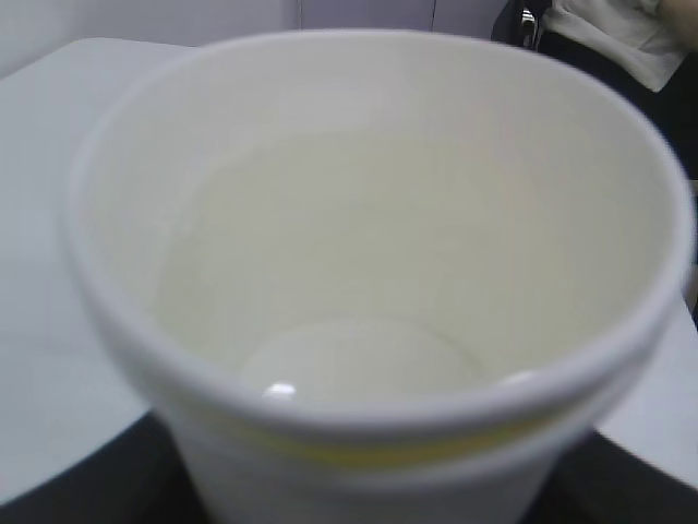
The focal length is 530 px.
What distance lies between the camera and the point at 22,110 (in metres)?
0.493

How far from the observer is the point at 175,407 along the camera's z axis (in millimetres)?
87

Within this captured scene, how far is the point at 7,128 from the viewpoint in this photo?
0.464 metres

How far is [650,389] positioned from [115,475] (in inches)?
10.98

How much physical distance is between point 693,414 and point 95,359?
0.972 ft

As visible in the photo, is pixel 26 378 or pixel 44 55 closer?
pixel 26 378

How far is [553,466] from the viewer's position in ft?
0.239

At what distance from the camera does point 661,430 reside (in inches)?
10.12

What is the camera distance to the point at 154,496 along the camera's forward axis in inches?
2.61

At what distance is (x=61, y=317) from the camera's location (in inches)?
11.46

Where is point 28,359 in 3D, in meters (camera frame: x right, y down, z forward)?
(-0.158, 0.057, 0.268)

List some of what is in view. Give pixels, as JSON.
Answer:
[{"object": "paper cup", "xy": [370, 273]}]

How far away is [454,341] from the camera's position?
5.75 inches

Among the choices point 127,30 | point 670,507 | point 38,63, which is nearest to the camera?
point 670,507

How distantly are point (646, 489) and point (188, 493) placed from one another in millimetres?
59

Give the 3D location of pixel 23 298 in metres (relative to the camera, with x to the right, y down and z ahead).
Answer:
(-0.181, 0.030, 0.301)

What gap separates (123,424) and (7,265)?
0.483 feet

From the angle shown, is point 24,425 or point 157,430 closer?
point 157,430
